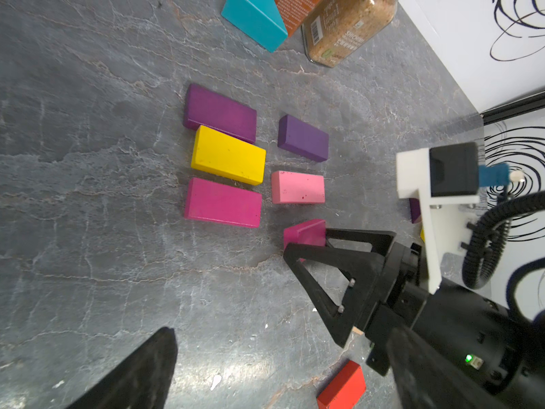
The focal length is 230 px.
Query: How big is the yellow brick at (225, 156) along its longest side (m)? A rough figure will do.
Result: 0.06
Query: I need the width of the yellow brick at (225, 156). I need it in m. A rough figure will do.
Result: 0.03
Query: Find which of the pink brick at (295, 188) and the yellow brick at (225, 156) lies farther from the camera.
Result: pink brick
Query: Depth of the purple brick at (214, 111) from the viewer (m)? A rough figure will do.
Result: 0.19
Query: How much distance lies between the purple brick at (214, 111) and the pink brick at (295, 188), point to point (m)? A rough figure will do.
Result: 0.10
